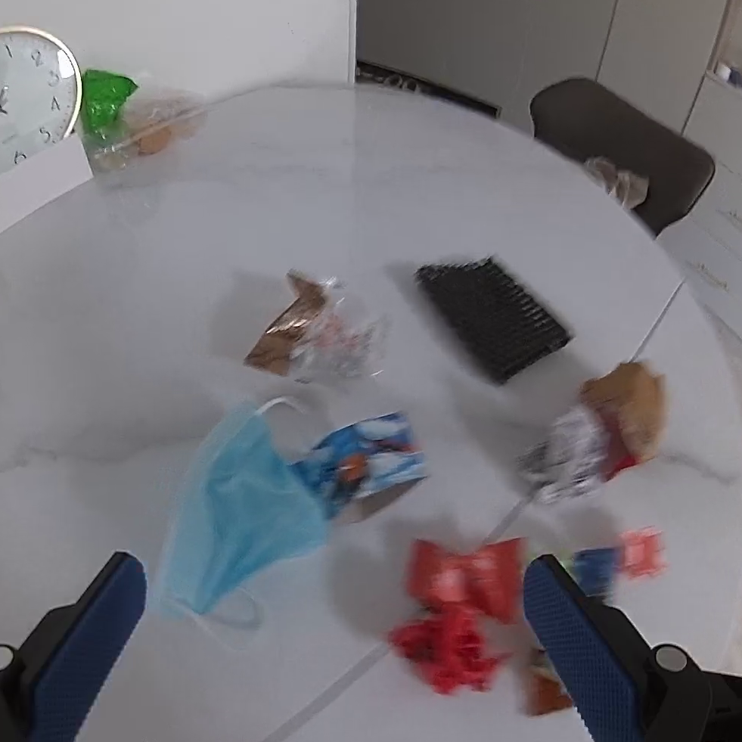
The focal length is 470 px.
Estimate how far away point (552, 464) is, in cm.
29.8
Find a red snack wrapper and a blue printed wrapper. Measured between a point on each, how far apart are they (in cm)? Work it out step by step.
Red snack wrapper: at (482, 579), depth ≈ 26.5 cm
Blue printed wrapper: at (361, 460), depth ≈ 28.4 cm
Offset in the image plane ≈ 10.4 cm
Depth offset = 28.4 - 26.5 = 1.9 cm
Straight-line distance = √(offset in the image plane² + depth offset²) = √(10.4² + 1.9²) = 10.6 cm
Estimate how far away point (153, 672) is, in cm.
25.8
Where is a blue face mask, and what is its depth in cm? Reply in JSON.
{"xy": [243, 511], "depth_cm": 23.5}
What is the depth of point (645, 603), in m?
0.28
